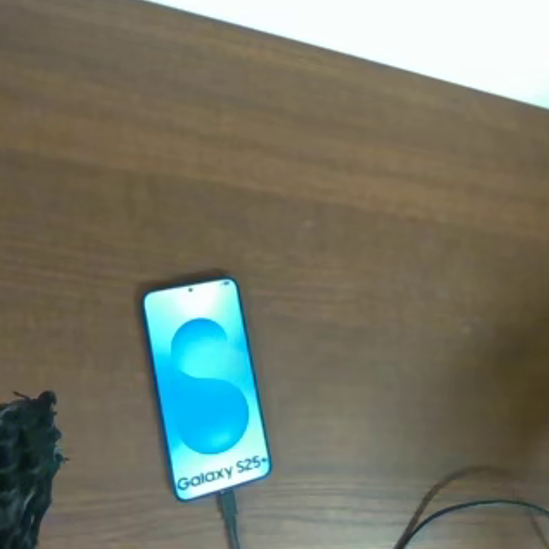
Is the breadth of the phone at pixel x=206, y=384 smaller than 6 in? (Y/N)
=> Y.
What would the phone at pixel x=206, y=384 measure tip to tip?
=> 6.2 in.
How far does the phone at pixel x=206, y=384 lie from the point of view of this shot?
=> 16.9 in.
